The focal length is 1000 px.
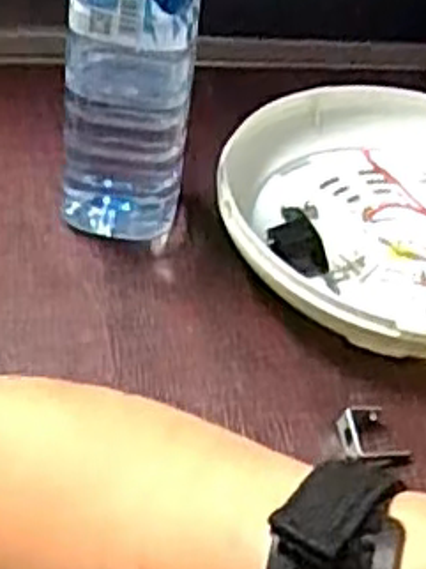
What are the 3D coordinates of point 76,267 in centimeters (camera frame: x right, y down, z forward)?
(-7.0, -0.9, 51.6)

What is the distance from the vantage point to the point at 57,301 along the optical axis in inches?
19.25

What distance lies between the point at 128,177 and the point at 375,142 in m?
0.167

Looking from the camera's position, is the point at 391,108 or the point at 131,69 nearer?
the point at 131,69

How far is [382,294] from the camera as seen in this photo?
0.508 m

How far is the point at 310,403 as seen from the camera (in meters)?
0.465

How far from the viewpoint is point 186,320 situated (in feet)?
1.609

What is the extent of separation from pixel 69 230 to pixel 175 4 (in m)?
0.146

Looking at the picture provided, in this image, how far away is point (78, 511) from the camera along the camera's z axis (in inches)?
12.20

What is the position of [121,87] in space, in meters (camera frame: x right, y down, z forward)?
(-0.044, -0.094, 0.470)

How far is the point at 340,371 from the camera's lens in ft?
1.562

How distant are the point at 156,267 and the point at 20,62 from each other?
0.216m

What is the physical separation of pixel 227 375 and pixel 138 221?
0.100 metres

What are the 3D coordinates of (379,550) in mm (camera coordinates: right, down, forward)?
(45, 72, 282)

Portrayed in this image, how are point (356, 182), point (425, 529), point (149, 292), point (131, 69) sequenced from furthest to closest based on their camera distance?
1. point (356, 182)
2. point (149, 292)
3. point (131, 69)
4. point (425, 529)

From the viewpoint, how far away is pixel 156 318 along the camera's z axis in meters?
0.490

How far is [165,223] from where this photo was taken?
522 mm

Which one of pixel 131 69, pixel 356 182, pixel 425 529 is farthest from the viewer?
pixel 356 182

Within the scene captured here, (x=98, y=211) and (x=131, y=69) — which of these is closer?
(x=131, y=69)

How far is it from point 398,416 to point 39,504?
20.1cm

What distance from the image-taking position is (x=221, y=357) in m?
0.477

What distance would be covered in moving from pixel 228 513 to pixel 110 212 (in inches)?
9.69
